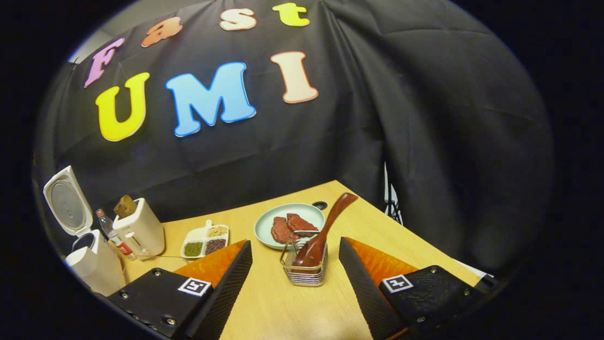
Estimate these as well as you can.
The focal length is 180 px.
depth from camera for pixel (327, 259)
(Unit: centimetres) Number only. 34.5
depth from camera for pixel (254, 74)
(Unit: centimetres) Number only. 63.5
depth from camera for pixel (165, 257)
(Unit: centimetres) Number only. 34.3
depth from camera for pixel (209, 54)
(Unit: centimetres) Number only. 52.9
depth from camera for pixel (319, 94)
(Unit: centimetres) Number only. 74.4
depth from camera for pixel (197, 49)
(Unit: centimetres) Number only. 49.6
